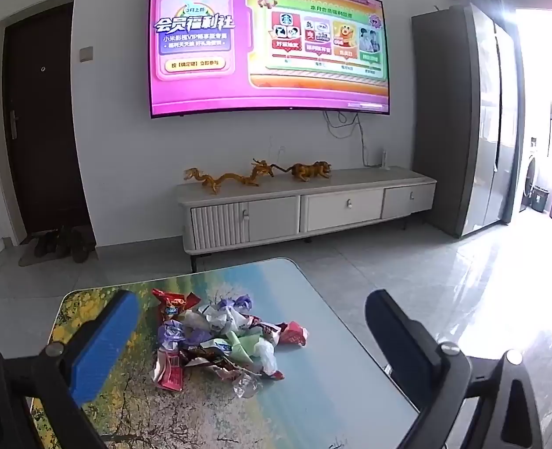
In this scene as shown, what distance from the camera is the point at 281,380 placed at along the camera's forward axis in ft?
1.189

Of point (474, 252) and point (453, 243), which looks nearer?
point (474, 252)

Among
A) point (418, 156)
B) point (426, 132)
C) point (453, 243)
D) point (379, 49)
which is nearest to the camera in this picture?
point (379, 49)

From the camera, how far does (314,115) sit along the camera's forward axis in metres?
1.614

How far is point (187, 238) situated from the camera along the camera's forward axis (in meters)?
1.332

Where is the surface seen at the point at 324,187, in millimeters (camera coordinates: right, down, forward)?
(271, -205, 1486)

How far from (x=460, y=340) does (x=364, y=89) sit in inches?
61.44

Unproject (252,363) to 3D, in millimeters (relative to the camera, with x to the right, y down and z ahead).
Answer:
(-31, 211, 370)

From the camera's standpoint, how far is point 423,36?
5.020 ft

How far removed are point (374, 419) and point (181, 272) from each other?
1.303 metres

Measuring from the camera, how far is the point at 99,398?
11.13 inches

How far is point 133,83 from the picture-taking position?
116.0 cm

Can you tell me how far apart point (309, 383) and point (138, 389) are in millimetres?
261

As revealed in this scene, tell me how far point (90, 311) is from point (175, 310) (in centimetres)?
21.5

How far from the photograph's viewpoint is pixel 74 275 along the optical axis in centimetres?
127.4

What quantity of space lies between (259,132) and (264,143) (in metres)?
0.076

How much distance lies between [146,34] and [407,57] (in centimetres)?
192.3

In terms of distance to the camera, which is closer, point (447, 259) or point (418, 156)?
point (447, 259)

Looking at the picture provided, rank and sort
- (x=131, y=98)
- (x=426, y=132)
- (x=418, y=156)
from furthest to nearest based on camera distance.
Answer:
(x=418, y=156)
(x=426, y=132)
(x=131, y=98)

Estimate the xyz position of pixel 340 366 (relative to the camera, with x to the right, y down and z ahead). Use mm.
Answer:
(108, 228, 384)

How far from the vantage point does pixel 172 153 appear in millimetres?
1382

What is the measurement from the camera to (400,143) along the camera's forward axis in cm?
195.8

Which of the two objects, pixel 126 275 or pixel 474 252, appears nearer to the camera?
pixel 126 275
